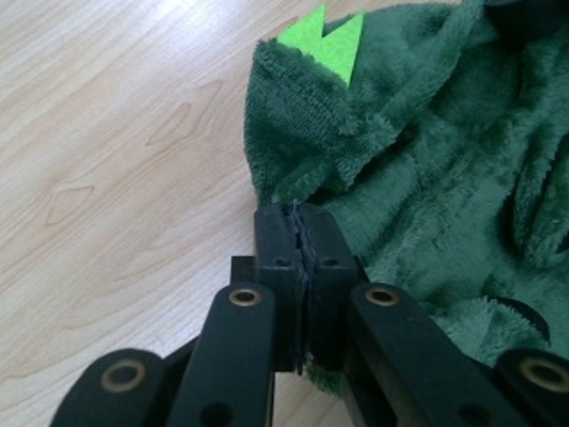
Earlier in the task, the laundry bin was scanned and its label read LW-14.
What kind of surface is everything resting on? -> It is resting on a light surface with a wood-grain pattern.
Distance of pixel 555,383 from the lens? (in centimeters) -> 5.6
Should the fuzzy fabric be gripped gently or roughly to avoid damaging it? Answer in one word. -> Gently
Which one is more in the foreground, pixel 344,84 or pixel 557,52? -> pixel 344,84
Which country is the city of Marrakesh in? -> Marrakesh is in Morocco.
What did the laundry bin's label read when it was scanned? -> It read LW-14.
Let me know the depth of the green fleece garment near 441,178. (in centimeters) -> 15.3
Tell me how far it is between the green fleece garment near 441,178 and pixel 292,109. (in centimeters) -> 7.4
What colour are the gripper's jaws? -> The gripper's jaws are black.
